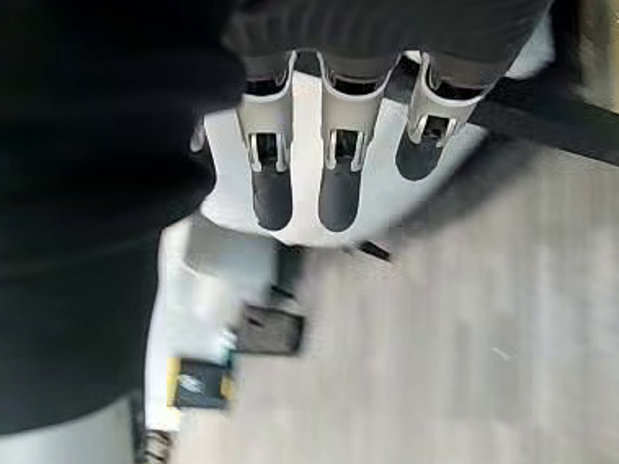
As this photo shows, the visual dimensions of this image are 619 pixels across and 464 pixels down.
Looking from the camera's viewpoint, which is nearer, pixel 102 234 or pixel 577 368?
pixel 102 234

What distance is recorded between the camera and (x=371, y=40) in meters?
0.07

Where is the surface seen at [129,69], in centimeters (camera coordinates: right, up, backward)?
(-1.6, 1.5, -4.5)

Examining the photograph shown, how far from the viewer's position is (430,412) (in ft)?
3.34

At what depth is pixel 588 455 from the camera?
647 mm

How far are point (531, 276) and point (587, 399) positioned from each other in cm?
21.5

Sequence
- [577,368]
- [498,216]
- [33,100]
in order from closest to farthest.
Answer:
[33,100]
[577,368]
[498,216]

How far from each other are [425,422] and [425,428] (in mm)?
13

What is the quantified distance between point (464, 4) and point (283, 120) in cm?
7.3

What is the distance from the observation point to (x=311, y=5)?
66 millimetres

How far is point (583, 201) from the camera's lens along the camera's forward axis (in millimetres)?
746

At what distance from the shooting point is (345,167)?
0.15 meters

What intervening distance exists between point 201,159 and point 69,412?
0.102 ft

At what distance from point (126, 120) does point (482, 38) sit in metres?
0.06

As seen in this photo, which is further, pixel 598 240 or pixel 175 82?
pixel 598 240

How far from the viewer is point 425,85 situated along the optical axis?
123 mm

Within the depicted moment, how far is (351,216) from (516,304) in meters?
0.75

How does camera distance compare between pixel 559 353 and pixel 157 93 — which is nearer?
pixel 157 93

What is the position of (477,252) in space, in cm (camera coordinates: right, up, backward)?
(32.8, -3.9, -97.4)

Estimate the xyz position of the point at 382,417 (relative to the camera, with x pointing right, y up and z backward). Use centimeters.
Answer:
(17.9, -45.5, -120.9)

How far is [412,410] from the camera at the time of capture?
1.08m

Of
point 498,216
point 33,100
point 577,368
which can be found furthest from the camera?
point 498,216

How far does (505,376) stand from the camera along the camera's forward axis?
0.83m
